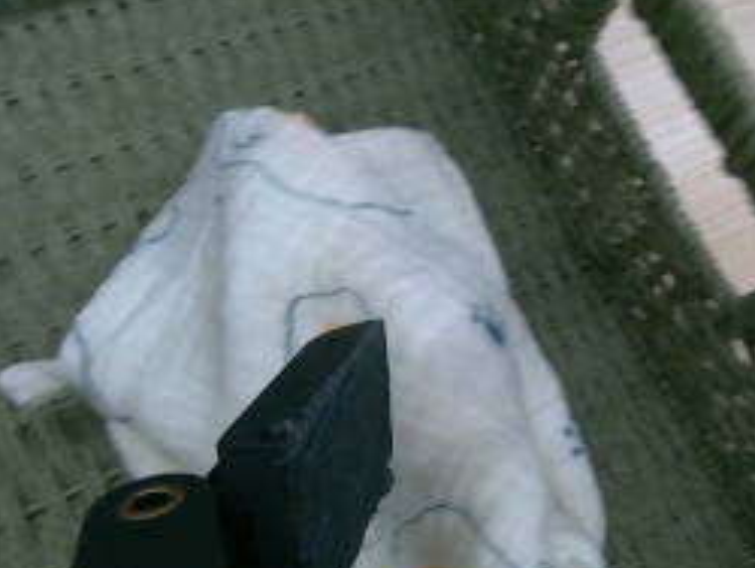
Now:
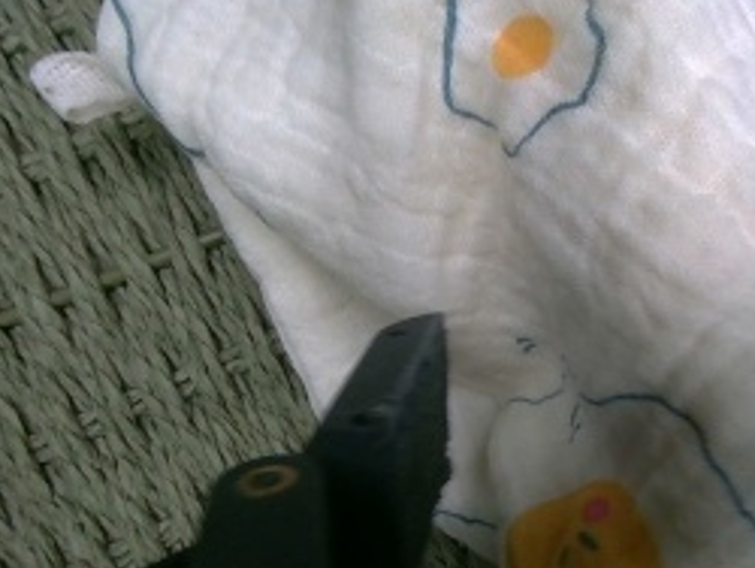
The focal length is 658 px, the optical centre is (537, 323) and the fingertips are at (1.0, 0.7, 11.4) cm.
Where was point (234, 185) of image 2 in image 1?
[149, 435]
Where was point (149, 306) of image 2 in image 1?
[62, 526]
